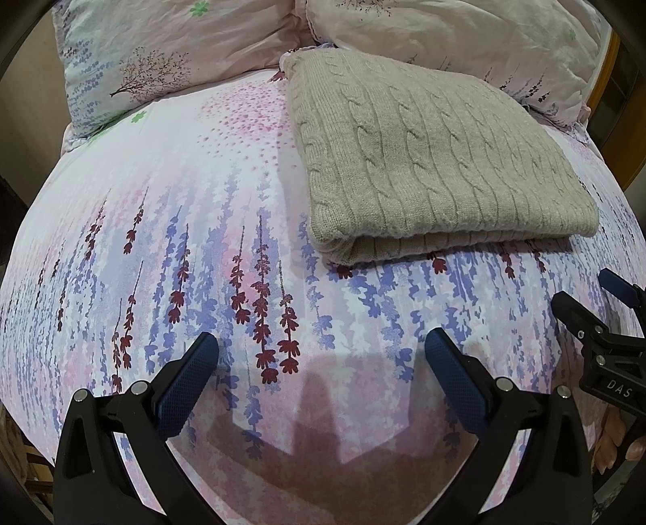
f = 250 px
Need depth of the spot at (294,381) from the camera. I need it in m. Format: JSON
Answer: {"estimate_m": 0.105}
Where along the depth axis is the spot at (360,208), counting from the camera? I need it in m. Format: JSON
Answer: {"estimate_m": 0.099}
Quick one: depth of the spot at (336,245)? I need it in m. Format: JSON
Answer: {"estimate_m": 0.109}
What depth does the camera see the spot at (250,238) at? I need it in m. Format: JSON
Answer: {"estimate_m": 0.139}
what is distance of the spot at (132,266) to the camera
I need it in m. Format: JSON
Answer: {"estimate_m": 0.133}
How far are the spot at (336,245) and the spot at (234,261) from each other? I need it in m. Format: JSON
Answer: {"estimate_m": 0.061}
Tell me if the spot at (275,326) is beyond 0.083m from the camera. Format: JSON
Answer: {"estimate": true}
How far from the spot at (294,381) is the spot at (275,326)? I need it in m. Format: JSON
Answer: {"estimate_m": 0.028}
